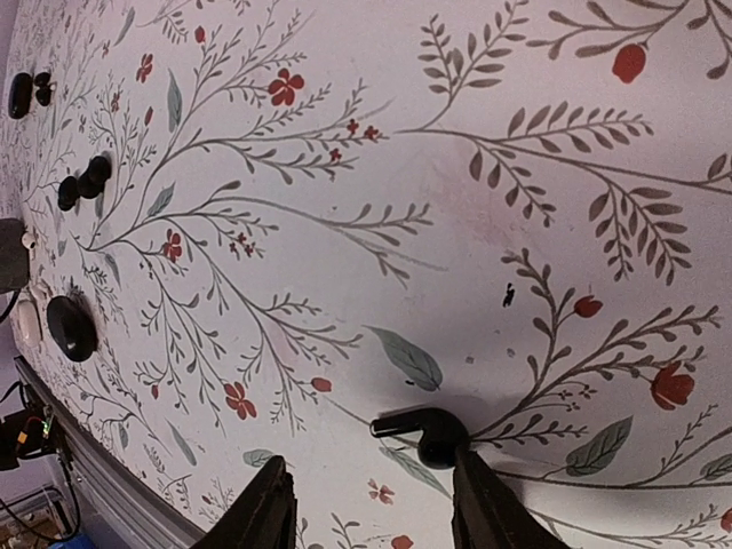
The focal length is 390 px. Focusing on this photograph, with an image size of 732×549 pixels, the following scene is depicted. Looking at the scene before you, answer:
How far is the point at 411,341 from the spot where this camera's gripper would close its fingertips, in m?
0.038

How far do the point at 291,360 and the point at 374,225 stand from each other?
0.189 feet

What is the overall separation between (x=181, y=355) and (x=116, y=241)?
3.16 inches

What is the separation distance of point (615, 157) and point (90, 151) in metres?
0.269

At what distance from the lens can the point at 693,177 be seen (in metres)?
0.066

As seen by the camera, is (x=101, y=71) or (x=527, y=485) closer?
(x=527, y=485)

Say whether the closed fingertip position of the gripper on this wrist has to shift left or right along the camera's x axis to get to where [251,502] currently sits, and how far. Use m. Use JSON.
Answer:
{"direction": "left", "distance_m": 0.025}

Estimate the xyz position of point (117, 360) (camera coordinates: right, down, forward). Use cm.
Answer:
(-16.2, 5.8, 21.3)

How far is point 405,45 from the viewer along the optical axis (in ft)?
0.312

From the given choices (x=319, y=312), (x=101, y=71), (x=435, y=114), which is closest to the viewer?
(x=435, y=114)

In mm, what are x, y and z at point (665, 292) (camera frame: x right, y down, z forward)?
(70, 5, 73)

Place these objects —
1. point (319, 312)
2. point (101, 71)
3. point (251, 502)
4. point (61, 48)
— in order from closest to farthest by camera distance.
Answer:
point (251, 502)
point (319, 312)
point (101, 71)
point (61, 48)

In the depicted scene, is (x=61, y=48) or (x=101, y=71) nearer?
(x=101, y=71)

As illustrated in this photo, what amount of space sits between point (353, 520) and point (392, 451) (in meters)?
0.044

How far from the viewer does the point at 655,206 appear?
72 mm

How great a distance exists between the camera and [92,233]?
0.208 metres

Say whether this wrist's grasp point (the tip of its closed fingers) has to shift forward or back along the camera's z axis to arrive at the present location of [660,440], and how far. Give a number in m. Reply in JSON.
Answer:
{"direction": "back", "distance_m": 0.017}

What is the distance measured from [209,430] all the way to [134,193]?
12.4cm

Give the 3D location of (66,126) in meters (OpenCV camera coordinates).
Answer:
(-0.229, -0.111, 0.222)

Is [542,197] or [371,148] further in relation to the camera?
[371,148]

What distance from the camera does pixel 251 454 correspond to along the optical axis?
0.155 metres

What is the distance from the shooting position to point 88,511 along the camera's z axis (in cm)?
40.4

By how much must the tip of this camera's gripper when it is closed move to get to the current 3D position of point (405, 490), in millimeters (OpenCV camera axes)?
(12, 21, 24)

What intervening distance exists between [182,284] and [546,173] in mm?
148

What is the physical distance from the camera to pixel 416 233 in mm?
103

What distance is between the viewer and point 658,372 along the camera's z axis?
0.248 ft

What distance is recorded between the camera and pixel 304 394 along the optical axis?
0.132 metres
